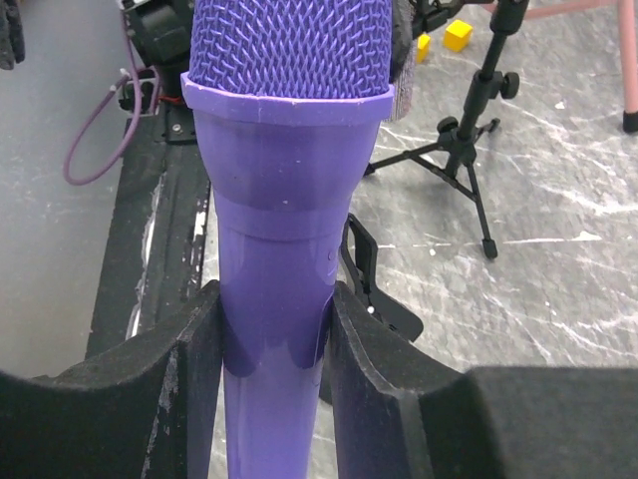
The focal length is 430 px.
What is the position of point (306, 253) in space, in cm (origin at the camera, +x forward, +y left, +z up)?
(10.6, 0.3, -0.4)

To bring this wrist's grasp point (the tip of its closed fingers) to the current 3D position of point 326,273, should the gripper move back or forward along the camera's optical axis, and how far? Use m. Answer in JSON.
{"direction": "back", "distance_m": 0.034}

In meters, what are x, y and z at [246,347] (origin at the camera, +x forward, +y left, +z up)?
(0.121, 0.021, -0.031)

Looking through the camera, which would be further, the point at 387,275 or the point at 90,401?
the point at 387,275

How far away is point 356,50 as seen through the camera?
87 mm

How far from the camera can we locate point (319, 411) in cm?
41.5

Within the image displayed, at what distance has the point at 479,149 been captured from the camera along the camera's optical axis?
52.8 centimetres

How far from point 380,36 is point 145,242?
1.518ft

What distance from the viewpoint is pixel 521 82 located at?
56.6 centimetres

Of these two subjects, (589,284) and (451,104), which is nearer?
(589,284)

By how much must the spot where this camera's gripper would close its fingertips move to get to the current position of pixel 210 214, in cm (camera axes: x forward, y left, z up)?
(36.3, 11.5, 4.8)

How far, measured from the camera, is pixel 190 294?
470 millimetres

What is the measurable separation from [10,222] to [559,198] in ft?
2.163

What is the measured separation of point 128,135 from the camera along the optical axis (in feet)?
1.819

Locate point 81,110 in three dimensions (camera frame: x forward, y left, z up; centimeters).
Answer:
(59.1, 33.8, 18.3)

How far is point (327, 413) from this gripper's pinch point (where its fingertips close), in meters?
0.305

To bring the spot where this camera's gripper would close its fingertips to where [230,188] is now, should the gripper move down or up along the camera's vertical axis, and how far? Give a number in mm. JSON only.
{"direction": "up", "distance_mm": 30}

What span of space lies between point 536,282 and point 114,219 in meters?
0.481

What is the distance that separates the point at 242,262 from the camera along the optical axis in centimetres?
10.8

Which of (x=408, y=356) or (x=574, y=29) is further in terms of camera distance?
(x=574, y=29)

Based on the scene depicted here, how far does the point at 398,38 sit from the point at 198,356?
0.099 m

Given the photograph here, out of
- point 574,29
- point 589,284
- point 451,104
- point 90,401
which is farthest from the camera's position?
point 574,29

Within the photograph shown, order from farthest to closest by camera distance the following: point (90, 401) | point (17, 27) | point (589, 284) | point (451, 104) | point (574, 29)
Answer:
point (574, 29) → point (451, 104) → point (589, 284) → point (17, 27) → point (90, 401)

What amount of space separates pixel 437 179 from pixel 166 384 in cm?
47.6

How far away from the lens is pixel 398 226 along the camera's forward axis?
1.614ft

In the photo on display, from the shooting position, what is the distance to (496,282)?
1.503ft
